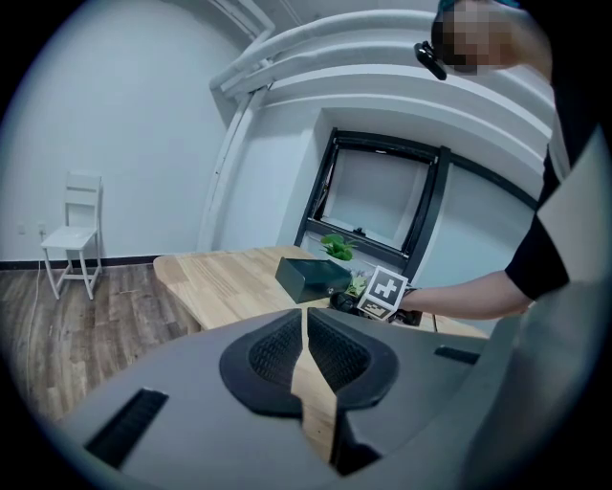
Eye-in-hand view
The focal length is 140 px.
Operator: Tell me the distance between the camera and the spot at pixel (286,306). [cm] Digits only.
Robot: 36.0
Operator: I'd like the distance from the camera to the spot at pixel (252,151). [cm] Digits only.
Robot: 122.1
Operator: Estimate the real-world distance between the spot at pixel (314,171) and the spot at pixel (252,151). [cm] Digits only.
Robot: 65.7
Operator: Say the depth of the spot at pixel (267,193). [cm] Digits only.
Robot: 111.8
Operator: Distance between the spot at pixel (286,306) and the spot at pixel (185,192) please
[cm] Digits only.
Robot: 154.1
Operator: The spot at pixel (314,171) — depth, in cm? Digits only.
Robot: 112.1
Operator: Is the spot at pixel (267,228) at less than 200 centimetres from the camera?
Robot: Yes.
